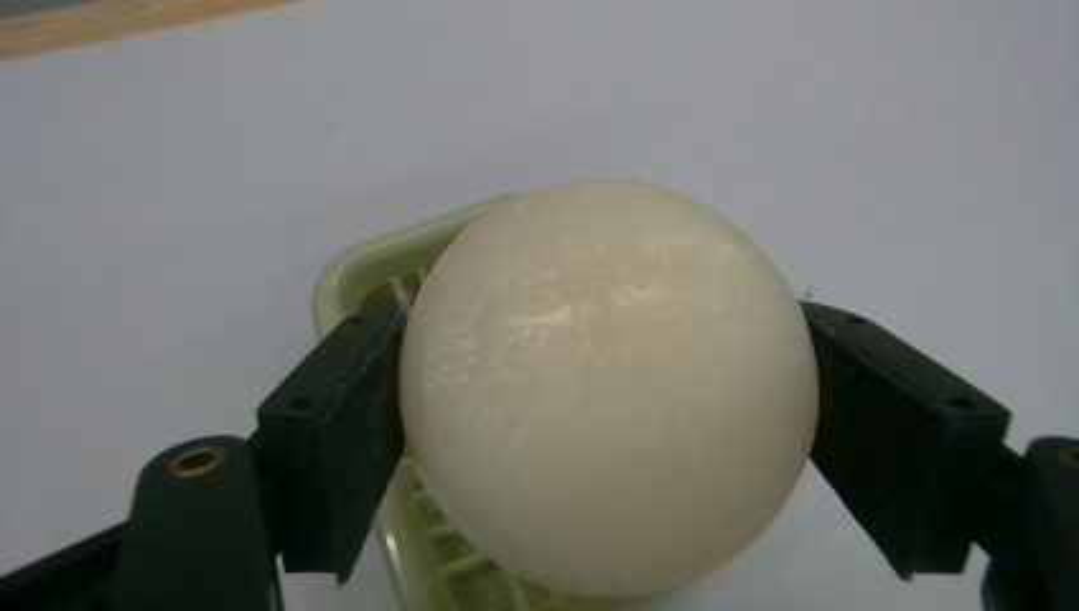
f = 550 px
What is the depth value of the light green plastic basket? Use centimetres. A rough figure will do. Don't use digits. thirteen centimetres
